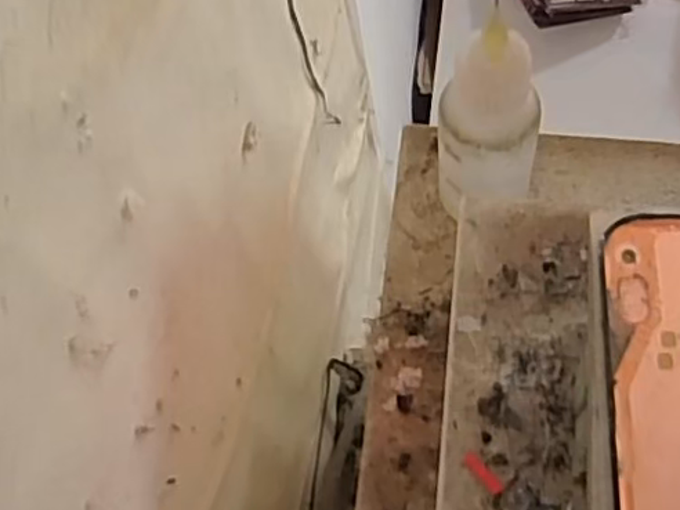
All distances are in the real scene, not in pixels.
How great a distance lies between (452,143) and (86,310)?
0.410 feet

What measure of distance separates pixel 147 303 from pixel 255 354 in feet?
0.334

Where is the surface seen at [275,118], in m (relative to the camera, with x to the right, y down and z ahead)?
(-0.027, -0.060, 0.364)

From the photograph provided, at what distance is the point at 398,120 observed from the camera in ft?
2.840

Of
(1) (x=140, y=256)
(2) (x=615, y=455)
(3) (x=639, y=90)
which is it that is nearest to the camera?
(2) (x=615, y=455)

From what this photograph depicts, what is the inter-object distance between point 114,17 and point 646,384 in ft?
0.540

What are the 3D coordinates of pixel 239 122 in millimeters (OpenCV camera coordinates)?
(-38, -52, 328)

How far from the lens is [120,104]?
0.776 feet

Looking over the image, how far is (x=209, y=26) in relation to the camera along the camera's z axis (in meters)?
0.292

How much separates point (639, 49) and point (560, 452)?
740 millimetres

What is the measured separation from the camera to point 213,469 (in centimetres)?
32.2

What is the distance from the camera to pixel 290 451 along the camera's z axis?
0.441 meters

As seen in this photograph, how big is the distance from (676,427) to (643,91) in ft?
2.535

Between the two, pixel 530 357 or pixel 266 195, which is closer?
pixel 530 357

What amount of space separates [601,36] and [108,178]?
0.737 meters

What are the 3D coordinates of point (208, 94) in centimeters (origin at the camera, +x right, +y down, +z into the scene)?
(-4.5, -5.6, 29.6)

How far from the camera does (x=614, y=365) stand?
16.4 cm

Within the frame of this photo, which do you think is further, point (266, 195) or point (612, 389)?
point (266, 195)

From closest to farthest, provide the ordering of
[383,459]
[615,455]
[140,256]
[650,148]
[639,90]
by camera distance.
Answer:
[615,455]
[140,256]
[383,459]
[650,148]
[639,90]

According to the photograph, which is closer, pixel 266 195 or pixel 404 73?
pixel 266 195

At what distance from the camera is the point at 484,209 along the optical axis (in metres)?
0.243

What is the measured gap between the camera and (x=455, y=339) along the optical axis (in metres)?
0.228

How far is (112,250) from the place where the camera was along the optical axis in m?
0.239
